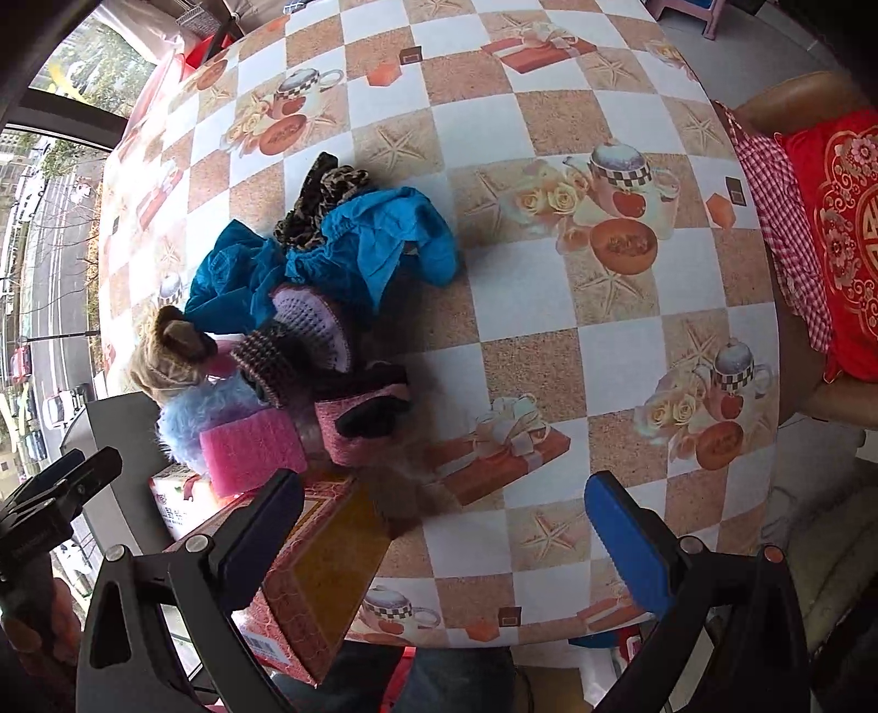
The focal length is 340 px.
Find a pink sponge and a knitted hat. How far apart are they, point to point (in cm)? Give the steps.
Pink sponge: pixel (245, 451), depth ≈ 18.6 cm
Knitted hat: pixel (312, 318), depth ≈ 17.8 cm
Gap across the image ≈ 9.7 cm
Depth gap = 18.6 - 17.8 = 0.8 cm
Total distance = √(gap across the image² + depth gap²) = √(9.7² + 0.8²) = 9.7 cm
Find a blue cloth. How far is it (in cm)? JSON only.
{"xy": [233, 283], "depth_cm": 19.7}
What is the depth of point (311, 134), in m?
0.218
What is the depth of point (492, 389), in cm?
22.6
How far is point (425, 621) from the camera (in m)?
0.256
